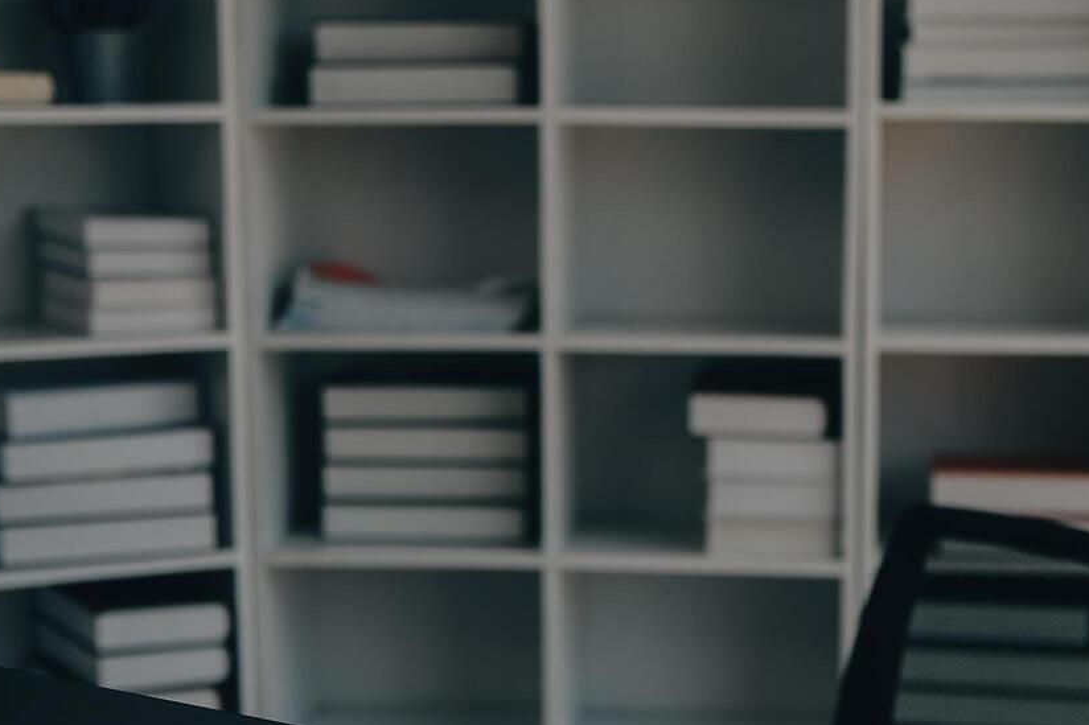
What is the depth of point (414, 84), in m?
2.959
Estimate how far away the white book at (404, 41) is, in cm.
296.1
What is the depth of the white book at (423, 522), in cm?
308.2
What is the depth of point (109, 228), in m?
2.896
